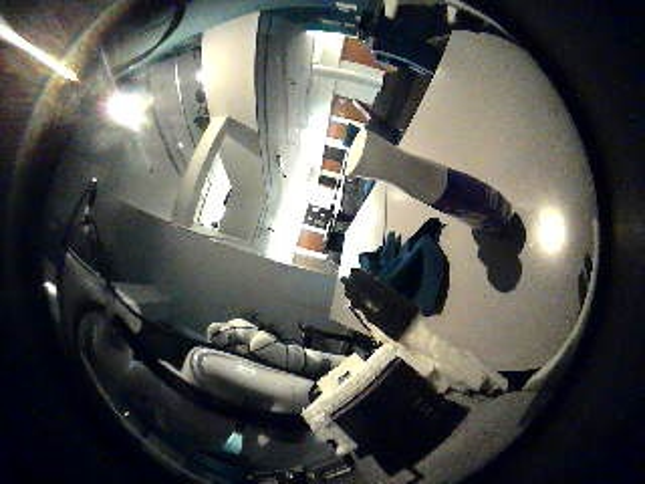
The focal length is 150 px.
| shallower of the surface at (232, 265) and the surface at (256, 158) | surface at (232, 265) |
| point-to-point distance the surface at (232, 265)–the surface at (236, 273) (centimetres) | 14 |
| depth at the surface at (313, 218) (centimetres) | 451 |
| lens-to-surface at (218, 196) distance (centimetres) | 327 |
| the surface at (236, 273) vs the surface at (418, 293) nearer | surface at (418, 293) |
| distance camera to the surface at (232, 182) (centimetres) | 296 |
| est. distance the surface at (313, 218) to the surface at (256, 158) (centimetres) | 230 |
